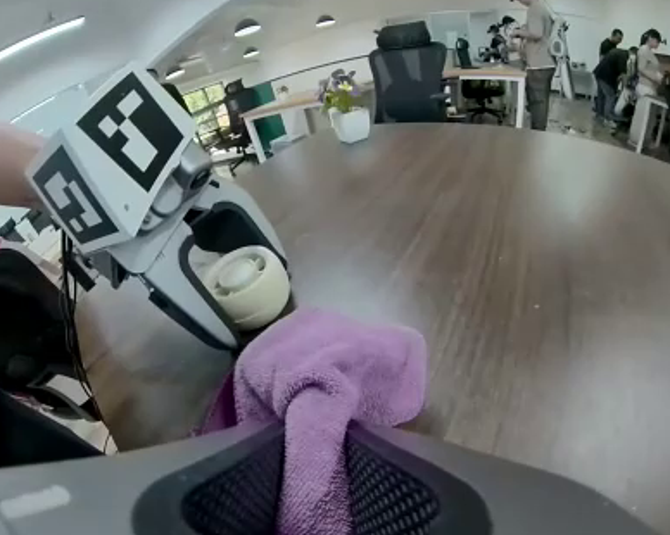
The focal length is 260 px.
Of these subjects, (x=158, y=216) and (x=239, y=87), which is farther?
(x=239, y=87)

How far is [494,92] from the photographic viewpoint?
2965mm

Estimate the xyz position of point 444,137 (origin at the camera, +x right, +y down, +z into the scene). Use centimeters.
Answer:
(22.6, -27.1, 49.9)

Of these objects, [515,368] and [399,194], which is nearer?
[515,368]

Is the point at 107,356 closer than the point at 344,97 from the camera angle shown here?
Yes

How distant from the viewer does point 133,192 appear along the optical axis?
0.113m

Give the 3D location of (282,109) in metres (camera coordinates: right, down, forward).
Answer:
(-0.423, -1.329, 2.011)

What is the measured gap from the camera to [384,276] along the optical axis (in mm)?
226

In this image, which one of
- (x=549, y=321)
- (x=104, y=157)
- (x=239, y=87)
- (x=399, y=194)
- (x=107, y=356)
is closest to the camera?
(x=104, y=157)

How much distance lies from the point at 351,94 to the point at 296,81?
9.000ft

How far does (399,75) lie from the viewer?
151.3 centimetres

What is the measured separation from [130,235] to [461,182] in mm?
368

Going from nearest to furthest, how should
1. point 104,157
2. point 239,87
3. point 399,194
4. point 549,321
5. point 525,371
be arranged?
point 104,157 < point 525,371 < point 549,321 < point 399,194 < point 239,87

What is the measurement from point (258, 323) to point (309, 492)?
5.73 inches

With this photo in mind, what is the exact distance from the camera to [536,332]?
0.502 ft

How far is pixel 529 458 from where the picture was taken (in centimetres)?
9.8

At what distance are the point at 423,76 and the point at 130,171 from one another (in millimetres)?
1892

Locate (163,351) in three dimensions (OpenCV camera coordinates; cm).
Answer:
(-16.3, 7.7, 20.9)

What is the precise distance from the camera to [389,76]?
1548 mm

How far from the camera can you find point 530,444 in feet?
0.339

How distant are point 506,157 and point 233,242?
43.0 cm

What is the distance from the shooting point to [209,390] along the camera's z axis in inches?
6.66

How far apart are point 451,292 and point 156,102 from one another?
0.787ft
